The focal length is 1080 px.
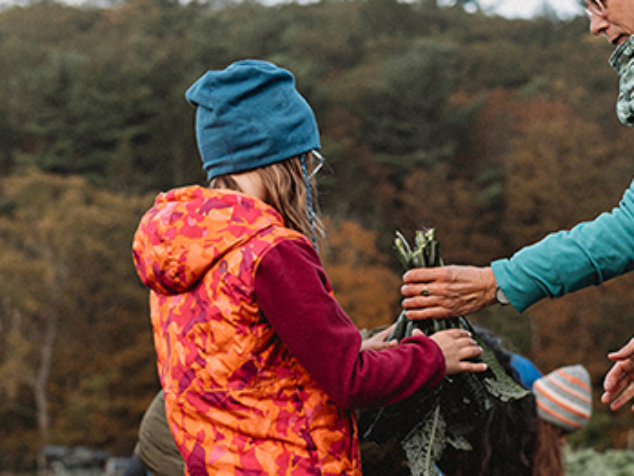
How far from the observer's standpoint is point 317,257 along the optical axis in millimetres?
2220

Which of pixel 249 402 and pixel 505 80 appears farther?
pixel 505 80

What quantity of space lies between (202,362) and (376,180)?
46.3 m

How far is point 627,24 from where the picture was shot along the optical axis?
240 centimetres

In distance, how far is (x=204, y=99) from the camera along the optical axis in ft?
7.57

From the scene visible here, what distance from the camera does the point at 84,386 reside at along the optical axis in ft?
136

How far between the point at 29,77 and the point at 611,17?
61745mm

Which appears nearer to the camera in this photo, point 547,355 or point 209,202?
point 209,202

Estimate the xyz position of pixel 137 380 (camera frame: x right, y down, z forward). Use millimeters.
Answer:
(-7018, 5618, 42548)

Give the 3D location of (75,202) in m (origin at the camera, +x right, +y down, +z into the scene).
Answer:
(-10.47, -1.50, 47.96)

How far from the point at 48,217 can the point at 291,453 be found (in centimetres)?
4507

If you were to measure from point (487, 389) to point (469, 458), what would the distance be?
3.93ft

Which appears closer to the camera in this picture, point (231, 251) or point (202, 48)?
point (231, 251)

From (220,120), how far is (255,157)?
0.10 meters

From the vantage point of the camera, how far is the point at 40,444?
140ft

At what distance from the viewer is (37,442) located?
4318cm

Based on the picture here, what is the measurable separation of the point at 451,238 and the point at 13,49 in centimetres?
4507

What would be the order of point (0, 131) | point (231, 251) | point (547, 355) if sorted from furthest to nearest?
1. point (0, 131)
2. point (547, 355)
3. point (231, 251)

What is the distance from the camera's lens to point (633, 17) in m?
2.38

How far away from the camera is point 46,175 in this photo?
5428 cm

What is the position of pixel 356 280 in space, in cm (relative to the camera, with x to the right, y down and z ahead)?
(138, 146, 3660)

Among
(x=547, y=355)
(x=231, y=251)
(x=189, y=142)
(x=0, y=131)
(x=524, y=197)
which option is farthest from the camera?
(x=0, y=131)

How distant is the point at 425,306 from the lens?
7.23 ft
